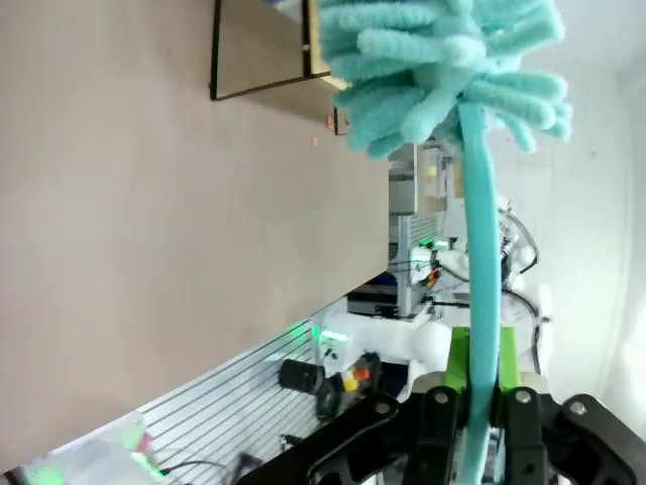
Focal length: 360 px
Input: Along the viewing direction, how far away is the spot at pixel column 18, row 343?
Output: 0.260 m from the camera.
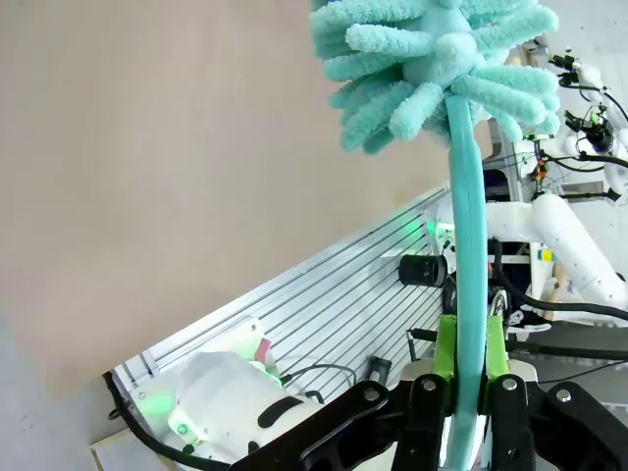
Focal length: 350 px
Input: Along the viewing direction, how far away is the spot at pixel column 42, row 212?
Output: 0.239 m from the camera.
